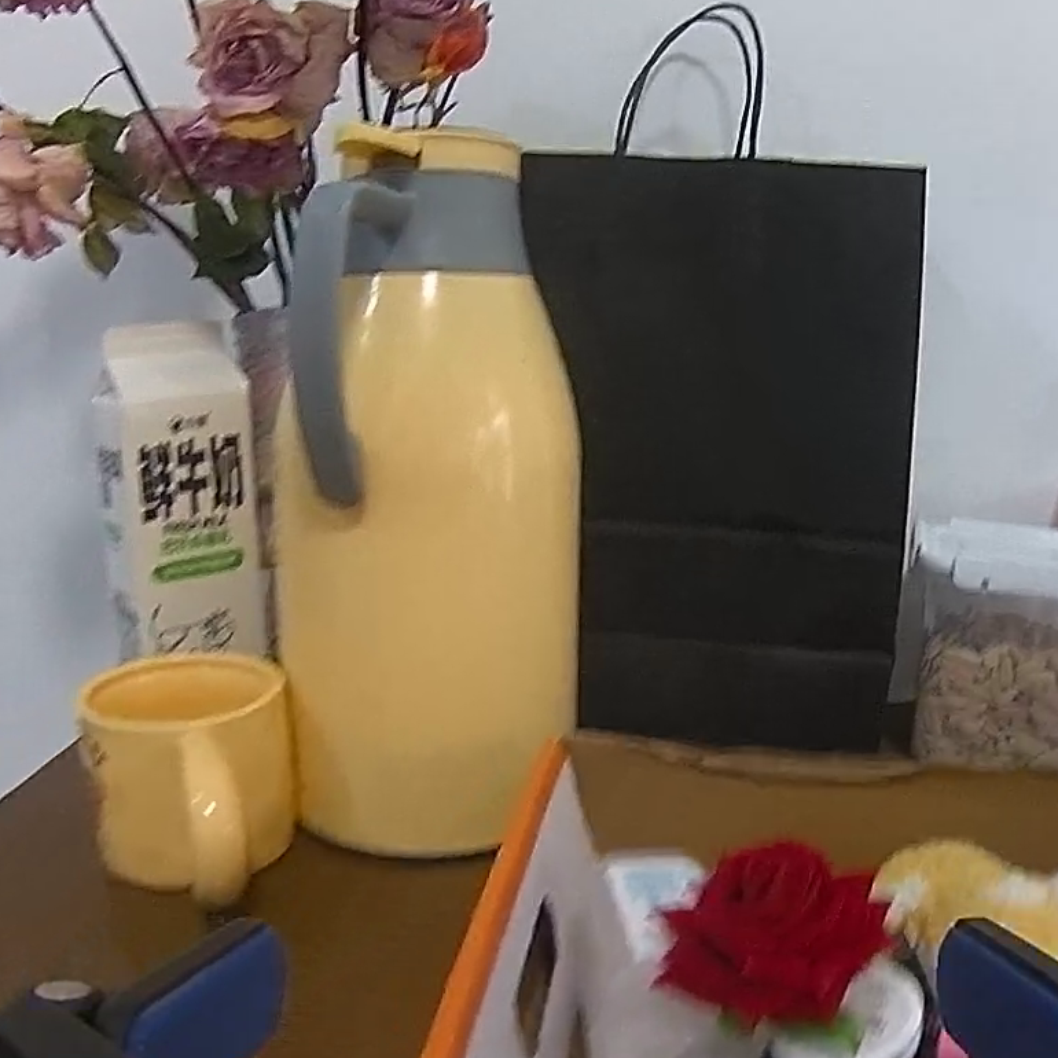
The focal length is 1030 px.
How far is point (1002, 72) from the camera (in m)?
0.529
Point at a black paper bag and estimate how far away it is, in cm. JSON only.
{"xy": [730, 305], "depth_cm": 49.8}
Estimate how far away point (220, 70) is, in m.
0.375
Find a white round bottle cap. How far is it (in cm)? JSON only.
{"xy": [882, 1000], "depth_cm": 24.3}
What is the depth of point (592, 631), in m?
0.557
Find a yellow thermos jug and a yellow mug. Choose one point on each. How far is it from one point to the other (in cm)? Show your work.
Yellow thermos jug: pixel (425, 436), depth ≈ 38.7 cm
Yellow mug: pixel (180, 739), depth ≈ 37.3 cm
Difference in the image plane ≈ 15.1 cm
Depth difference = 38.7 - 37.3 = 1.4 cm
Distance = √(difference in the image plane² + depth difference²) = √(15.1² + 1.4²) = 15.2 cm
